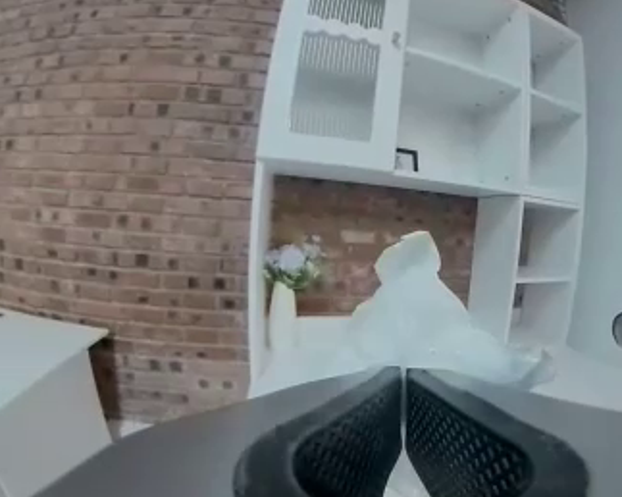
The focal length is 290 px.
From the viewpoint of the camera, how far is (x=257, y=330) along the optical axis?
70.0 cm

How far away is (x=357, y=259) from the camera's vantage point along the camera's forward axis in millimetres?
956

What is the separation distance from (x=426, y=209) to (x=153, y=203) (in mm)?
896

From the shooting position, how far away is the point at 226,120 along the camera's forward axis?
882 mm

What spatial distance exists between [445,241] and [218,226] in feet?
2.529

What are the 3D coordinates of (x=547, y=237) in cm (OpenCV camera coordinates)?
(82.8, -2.3, 80.4)

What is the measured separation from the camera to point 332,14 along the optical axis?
0.557 m

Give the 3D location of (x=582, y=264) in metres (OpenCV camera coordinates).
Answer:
(1.167, 0.102, 0.915)

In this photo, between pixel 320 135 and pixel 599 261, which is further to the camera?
pixel 599 261

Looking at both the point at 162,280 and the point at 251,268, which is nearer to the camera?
the point at 251,268

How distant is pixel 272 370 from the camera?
73.3cm

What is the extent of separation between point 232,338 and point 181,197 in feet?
1.539

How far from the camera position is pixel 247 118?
885 mm

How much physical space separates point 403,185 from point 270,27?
0.695m

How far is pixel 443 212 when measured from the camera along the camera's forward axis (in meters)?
0.953

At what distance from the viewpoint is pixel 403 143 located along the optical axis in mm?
845

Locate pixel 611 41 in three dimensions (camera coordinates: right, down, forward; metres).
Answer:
(1.241, -0.917, 0.627)

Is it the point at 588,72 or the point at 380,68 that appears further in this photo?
the point at 588,72

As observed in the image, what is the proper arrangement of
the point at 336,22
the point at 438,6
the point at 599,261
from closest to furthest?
the point at 336,22
the point at 438,6
the point at 599,261

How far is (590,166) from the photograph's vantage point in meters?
0.850

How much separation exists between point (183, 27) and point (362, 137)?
30.32 inches

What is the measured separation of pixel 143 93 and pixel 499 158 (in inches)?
45.35

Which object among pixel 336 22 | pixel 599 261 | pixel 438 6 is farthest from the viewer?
pixel 599 261
